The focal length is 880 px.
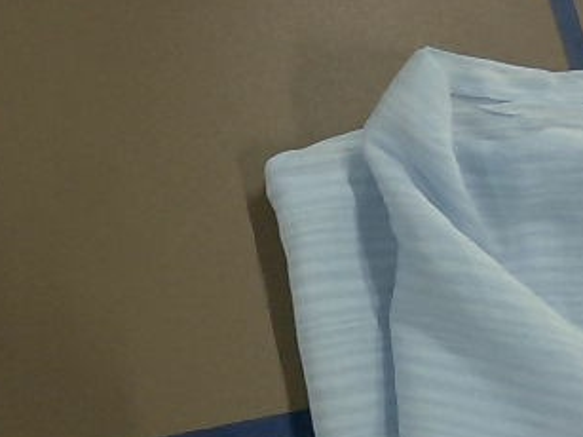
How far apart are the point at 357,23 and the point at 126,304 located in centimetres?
12.4

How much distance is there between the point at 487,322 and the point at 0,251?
0.471ft

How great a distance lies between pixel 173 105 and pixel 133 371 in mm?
85

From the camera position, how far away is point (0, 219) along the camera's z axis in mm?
260

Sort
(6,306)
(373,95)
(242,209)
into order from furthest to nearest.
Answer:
(373,95), (242,209), (6,306)

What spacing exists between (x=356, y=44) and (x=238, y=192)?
68mm

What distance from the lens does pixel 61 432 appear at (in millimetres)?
248

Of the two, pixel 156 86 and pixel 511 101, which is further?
pixel 511 101

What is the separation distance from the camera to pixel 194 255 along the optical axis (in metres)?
0.27

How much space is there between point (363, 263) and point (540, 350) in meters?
0.06

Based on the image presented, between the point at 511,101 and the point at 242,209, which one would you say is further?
the point at 511,101

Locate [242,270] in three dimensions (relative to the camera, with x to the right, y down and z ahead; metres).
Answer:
(-0.015, 0.016, 0.272)

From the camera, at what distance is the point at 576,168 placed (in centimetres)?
30.0

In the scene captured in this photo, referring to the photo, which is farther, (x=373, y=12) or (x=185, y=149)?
(x=373, y=12)

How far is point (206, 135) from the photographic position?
281 mm

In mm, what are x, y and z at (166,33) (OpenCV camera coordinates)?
(-41, -60, 287)

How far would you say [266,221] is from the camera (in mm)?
278

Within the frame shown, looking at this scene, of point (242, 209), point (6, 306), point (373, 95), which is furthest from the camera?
point (373, 95)

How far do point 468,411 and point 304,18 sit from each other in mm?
139

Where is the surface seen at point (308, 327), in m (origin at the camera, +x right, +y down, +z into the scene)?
(0.005, 0.033, 0.266)

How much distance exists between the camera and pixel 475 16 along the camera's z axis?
0.31 m

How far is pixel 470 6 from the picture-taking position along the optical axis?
0.31m

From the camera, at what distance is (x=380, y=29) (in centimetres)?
30.4
